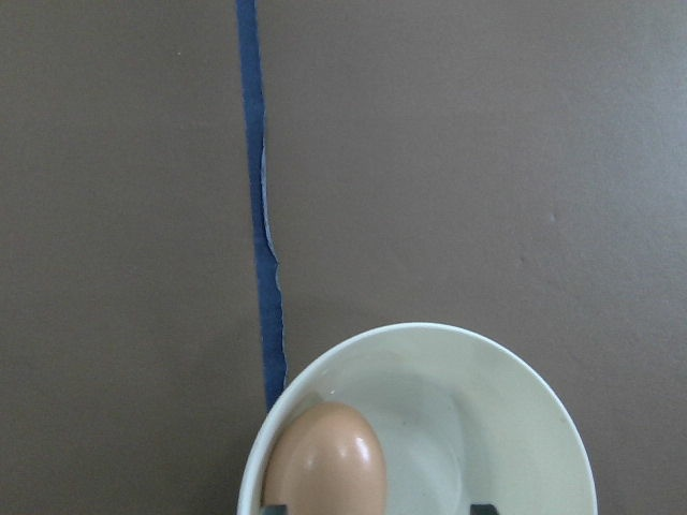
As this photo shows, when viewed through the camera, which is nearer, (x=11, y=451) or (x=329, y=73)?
(x=11, y=451)

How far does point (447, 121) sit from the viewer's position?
0.252 meters

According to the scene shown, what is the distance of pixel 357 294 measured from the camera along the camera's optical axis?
0.225 meters

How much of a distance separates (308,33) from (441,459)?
8.29 inches

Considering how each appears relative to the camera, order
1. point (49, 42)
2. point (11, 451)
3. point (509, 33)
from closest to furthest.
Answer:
1. point (11, 451)
2. point (49, 42)
3. point (509, 33)

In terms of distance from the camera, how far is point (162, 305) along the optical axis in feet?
0.689

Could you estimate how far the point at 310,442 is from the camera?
0.168 meters

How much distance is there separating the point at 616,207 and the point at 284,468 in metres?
0.208

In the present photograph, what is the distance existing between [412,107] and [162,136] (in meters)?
0.121

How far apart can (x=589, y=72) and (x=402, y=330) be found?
19.3cm

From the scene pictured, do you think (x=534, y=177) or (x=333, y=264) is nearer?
(x=333, y=264)

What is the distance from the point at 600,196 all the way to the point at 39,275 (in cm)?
26.6

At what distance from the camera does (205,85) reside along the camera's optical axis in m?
0.235

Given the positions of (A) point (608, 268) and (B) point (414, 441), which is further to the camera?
(A) point (608, 268)

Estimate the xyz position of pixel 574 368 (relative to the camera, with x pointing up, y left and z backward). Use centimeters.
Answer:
(-5.1, -10.8, -23.4)

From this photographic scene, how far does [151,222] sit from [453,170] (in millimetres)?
144

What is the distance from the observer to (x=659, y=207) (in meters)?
0.262

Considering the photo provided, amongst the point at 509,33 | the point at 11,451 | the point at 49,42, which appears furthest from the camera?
the point at 509,33

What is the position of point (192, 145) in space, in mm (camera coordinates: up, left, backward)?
(53, 69, -228)

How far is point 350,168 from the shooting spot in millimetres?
238

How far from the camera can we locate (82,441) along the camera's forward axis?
0.193 m

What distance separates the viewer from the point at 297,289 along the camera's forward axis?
0.725 ft

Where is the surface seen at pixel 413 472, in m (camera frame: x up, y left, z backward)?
(-0.089, -0.029, -0.209)
